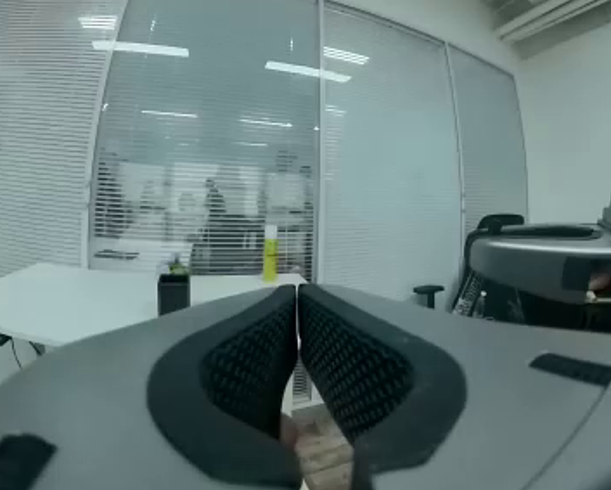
- Give a pixel on a pen holder, and its distance along the optical axis in centimetres.
- (177, 290), 68 cm
